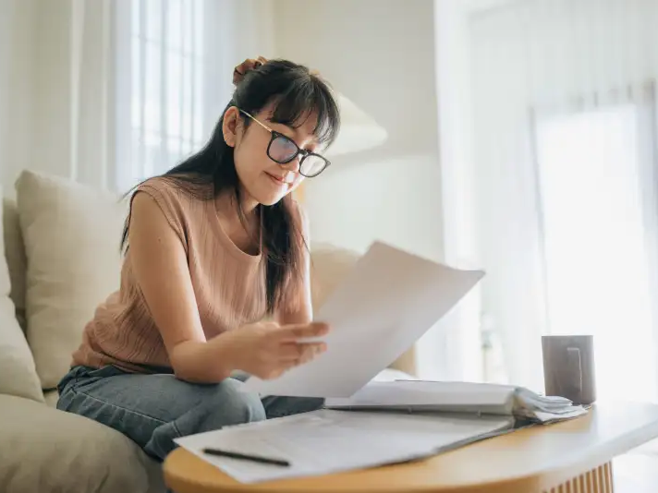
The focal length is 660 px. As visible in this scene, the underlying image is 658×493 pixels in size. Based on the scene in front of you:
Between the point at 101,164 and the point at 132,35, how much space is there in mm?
468

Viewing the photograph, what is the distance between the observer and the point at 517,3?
2727mm

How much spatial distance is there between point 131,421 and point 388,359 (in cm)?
37

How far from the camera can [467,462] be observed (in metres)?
0.61

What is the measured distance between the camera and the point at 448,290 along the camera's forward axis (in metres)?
0.75

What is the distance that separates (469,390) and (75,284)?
104 centimetres

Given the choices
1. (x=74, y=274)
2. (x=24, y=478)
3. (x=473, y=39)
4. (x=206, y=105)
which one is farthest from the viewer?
(x=473, y=39)

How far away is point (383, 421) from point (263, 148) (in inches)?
20.0

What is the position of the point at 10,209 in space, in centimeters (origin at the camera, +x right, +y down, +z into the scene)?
(-78, -9, 161)

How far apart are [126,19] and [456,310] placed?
1.52 m

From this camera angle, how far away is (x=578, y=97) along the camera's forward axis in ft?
8.38

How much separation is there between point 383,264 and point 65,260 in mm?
1091

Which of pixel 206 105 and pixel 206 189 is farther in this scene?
pixel 206 105

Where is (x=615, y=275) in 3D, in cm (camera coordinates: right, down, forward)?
(106, 11, 242)

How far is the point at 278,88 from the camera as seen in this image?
3.63 feet

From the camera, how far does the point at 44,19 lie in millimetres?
1976

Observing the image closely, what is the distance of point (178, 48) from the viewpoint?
235 centimetres

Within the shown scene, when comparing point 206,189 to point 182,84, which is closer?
point 206,189

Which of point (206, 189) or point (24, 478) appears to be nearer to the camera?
point (24, 478)

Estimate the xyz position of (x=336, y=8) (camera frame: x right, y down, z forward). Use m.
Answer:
(0.03, -0.97, 2.68)

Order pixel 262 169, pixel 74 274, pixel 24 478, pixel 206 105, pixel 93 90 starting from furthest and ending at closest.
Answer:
pixel 206 105 → pixel 93 90 → pixel 74 274 → pixel 262 169 → pixel 24 478

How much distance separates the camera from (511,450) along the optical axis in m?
0.66

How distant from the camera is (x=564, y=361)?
1040mm
